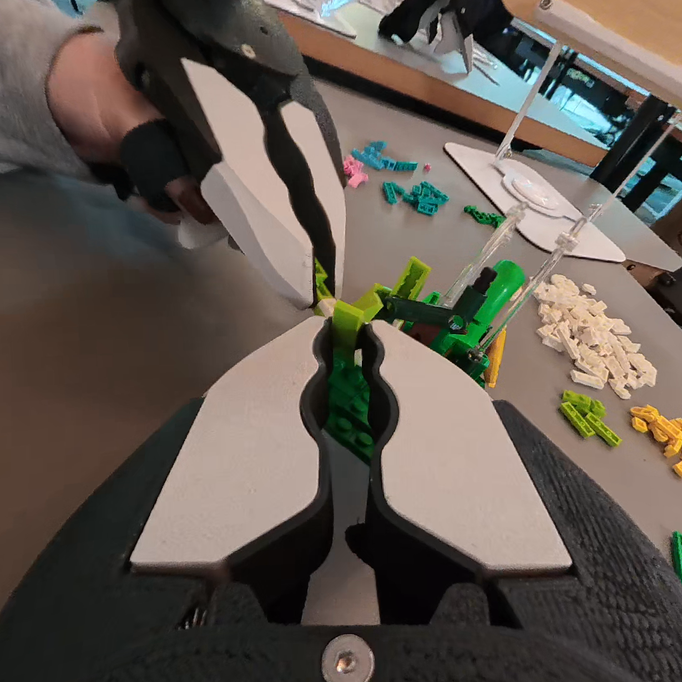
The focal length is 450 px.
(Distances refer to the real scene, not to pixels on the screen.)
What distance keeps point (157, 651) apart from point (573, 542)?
5.8 cm

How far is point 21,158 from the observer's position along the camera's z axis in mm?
224

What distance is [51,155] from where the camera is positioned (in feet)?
0.717

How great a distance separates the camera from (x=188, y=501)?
73 millimetres

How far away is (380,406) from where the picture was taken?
9.9 cm

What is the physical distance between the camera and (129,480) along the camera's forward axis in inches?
3.04

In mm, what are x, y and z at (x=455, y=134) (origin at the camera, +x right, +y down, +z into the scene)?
(163, -290, 638)

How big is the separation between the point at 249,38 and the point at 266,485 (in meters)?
0.183

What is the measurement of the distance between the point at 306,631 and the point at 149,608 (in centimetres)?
2.2

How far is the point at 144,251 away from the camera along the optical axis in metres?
0.246

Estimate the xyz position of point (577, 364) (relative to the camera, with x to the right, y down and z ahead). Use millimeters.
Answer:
(170, 18, 316)

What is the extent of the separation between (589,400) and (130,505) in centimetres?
28.5

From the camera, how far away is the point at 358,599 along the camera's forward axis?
0.516ft

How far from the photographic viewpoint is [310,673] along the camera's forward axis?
0.048m

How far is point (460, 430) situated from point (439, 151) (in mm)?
546

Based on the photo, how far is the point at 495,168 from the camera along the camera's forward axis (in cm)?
57.4

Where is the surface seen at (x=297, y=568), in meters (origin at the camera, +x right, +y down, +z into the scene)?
(-0.007, 0.037, 0.072)
